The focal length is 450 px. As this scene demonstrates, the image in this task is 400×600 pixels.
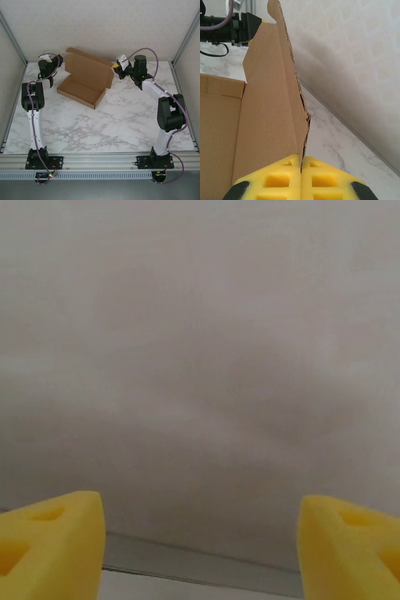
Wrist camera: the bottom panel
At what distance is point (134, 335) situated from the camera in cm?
17.2

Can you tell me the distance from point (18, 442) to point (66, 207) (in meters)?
0.110

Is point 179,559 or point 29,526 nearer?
point 29,526

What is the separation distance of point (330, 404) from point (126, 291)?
117 mm

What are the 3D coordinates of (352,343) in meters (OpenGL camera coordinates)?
(0.066, 0.025, -0.194)

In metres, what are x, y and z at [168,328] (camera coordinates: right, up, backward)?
(-0.012, 0.028, -0.172)

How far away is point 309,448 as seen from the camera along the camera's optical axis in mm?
243

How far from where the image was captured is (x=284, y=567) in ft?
1.090

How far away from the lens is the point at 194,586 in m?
0.256

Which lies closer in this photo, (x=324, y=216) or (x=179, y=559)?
(x=324, y=216)

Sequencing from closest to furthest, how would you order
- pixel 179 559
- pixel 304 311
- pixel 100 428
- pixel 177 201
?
pixel 177 201 < pixel 304 311 < pixel 100 428 < pixel 179 559

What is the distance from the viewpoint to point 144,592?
0.758 feet

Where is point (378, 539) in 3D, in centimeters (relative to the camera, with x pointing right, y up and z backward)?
(2.8, -2.2, -7.2)

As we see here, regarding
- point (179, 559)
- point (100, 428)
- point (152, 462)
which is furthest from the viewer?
point (179, 559)

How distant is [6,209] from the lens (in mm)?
131

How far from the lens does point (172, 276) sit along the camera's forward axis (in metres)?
0.156

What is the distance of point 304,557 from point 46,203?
0.120 m

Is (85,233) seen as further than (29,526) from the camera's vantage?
Yes

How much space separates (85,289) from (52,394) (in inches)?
2.06

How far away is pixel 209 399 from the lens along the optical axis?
0.666 ft

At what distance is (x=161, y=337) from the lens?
6.84 inches

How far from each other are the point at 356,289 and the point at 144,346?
0.086m

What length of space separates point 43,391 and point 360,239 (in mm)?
135
